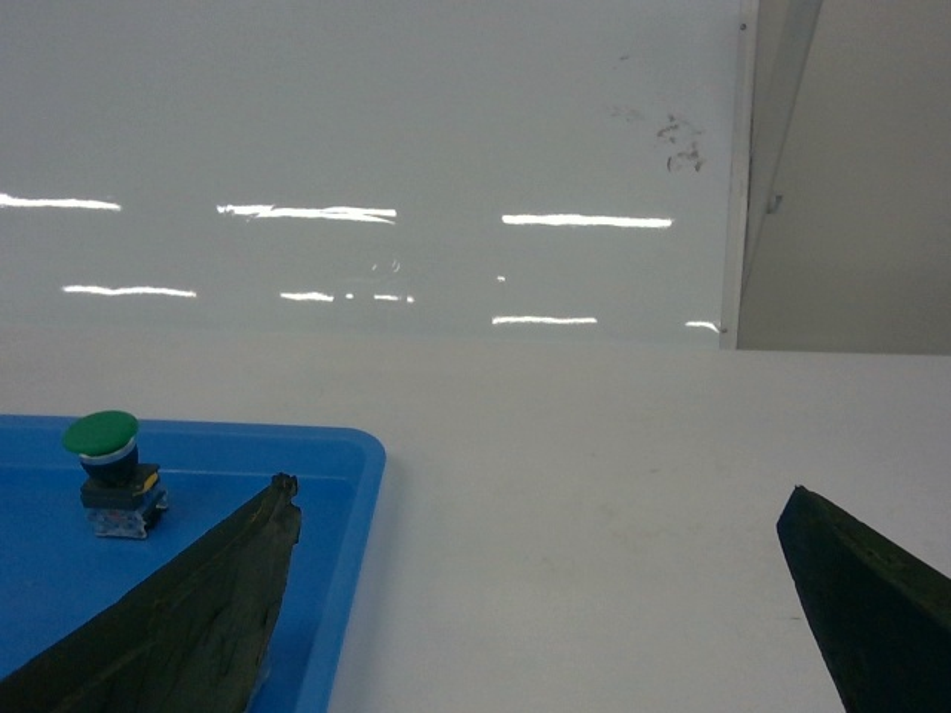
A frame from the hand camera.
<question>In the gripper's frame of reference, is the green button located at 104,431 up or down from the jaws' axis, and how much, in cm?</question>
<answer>13.0 cm down</answer>
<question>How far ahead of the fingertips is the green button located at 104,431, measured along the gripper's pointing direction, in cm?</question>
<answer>19.8 cm</answer>
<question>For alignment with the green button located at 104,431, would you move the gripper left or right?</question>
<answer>left</answer>
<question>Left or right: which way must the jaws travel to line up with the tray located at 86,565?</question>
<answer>left</answer>
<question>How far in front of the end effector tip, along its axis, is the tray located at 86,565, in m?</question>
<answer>0.167 m</answer>
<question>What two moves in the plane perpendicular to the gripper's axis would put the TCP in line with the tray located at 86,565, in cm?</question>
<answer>25.2 cm left, then 20.5 cm down</answer>
